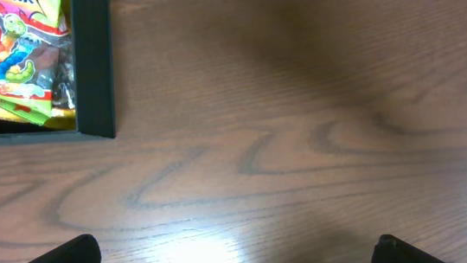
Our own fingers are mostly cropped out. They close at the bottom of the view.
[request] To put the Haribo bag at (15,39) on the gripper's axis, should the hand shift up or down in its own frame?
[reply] up
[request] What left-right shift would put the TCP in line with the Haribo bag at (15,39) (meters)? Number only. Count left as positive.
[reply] 0.196
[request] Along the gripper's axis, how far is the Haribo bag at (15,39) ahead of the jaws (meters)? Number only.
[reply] 0.193
